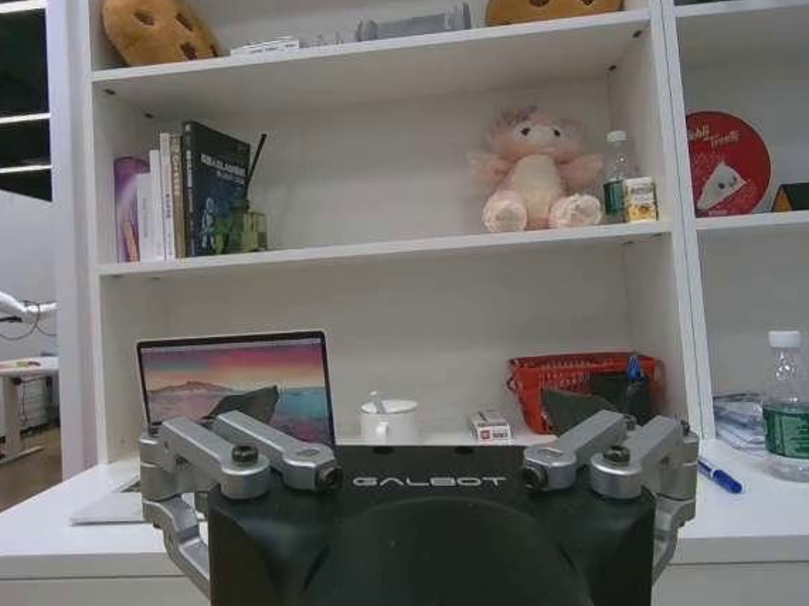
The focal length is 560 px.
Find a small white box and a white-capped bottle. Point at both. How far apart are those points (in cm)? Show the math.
Small white box: at (489, 425), depth: about 95.7 cm
White-capped bottle: at (794, 442), depth: about 65.5 cm
Gap in the image plane: about 31.3 cm
Depth gap = 95.7 - 65.5 = 30.2 cm
Distance = sqrt(gap in the image plane^2 + depth gap^2) = sqrt(31.3^2 + 30.2^2) = 43.5 cm
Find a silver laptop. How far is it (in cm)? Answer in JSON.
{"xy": [252, 366], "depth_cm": 84.7}
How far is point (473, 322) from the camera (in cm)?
113.2
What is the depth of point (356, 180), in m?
1.17
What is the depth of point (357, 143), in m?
1.17
